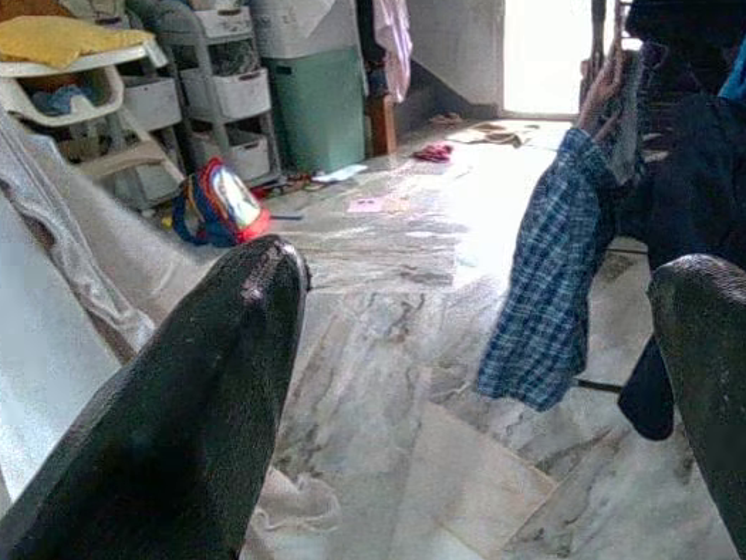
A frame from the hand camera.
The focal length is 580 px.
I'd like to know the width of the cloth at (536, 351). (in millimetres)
I'd estimate 98 mm.
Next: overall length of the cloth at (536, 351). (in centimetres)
Estimated 32.2 cm.
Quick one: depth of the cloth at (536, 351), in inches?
Estimated at 27.6 in.
